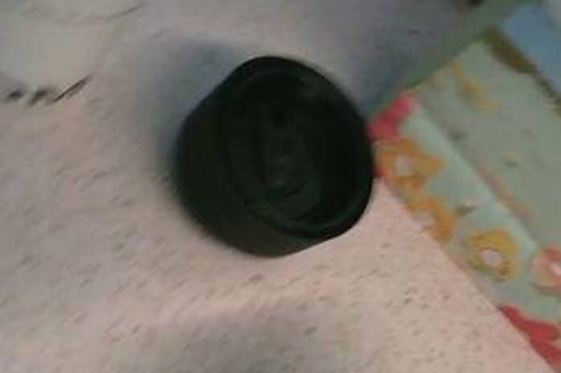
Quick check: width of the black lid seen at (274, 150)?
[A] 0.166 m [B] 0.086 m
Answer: [B] 0.086 m
